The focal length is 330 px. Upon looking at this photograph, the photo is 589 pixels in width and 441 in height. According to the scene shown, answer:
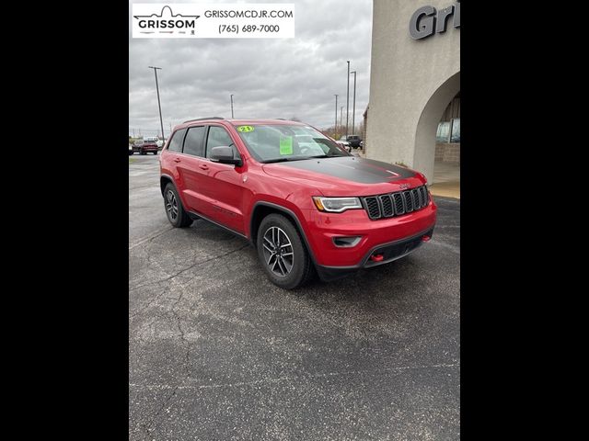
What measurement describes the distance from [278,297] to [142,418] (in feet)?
5.17

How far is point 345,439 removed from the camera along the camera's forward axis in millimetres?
1687

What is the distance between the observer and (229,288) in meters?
3.42

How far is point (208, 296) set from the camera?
3279 millimetres

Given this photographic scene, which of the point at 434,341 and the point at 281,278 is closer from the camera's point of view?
the point at 434,341

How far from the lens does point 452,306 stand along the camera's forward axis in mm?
3006

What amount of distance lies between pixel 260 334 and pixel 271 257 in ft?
3.18

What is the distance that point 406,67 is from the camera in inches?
361

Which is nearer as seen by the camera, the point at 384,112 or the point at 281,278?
the point at 281,278

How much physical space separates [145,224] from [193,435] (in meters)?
5.00

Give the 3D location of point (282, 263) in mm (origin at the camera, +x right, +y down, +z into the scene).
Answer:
(-118, 440, 3359)

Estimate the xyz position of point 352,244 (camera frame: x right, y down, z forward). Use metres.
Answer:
(0.48, 0.20, 2.71)

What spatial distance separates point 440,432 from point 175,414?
1.46 metres

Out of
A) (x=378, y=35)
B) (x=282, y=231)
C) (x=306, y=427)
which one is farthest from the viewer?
(x=378, y=35)

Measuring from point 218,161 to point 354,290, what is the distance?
2177mm

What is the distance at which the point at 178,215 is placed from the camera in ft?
18.0

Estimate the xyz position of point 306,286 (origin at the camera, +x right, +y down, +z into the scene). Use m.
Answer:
(0.12, 0.69, 3.41)

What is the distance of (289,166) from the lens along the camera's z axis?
11.0 feet

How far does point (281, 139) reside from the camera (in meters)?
4.04

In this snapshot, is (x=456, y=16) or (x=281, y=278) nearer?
(x=281, y=278)

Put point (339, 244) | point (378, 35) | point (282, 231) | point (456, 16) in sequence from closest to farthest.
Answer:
point (339, 244), point (282, 231), point (456, 16), point (378, 35)

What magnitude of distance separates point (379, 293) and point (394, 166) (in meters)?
1.47

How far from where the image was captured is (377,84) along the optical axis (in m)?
9.88
